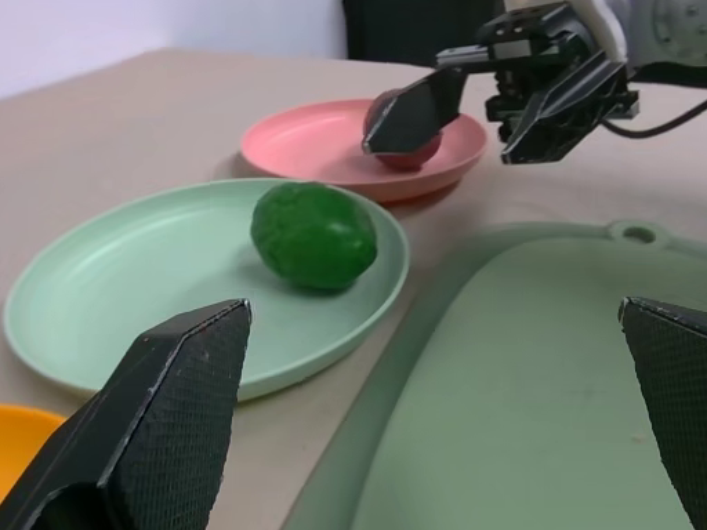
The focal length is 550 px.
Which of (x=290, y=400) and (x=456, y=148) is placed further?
(x=456, y=148)

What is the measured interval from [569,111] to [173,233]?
0.237 meters

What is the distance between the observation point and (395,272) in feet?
0.871

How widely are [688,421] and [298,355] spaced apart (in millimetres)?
181

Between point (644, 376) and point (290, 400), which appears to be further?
point (290, 400)

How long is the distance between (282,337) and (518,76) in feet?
0.551

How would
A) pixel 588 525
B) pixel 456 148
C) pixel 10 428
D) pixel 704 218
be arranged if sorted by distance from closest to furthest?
pixel 588 525, pixel 10 428, pixel 704 218, pixel 456 148

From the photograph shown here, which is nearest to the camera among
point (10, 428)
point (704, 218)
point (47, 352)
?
point (10, 428)

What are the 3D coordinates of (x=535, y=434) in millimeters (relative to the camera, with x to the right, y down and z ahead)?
(68, 64, 198)

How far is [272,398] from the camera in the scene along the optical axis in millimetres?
227

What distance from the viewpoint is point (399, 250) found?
0.913ft

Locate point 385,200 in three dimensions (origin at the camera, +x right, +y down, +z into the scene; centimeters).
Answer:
(2.2, -4.3, 36.2)

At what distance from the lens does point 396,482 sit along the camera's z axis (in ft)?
0.609

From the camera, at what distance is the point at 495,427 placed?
203mm

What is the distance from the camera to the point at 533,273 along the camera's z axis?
28.5cm

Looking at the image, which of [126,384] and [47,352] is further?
[47,352]

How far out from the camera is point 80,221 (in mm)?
374

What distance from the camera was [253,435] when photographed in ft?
0.696

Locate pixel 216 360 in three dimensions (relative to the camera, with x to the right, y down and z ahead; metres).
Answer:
(-0.021, 0.015, 0.086)

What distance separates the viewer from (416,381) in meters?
0.225

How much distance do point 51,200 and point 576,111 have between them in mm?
363

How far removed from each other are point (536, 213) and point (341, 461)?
0.738 feet
